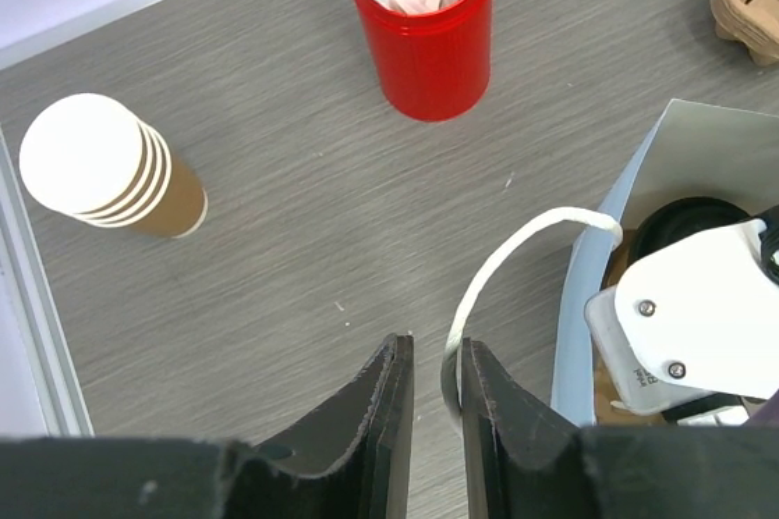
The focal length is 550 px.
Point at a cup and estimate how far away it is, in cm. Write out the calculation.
Pixel: (432, 57)
Opposite edges: (374, 58), (491, 22)
Size in the image = √((491 - 374)² + (58 - 22)²) = 122 px
True size ≈ 9.6 cm
Distance = focal length × true size / size in the image = 550 × 9.6 / 122 = 43.3 cm
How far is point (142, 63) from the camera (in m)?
0.54
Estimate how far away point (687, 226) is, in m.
0.31
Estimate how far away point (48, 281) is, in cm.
50.6
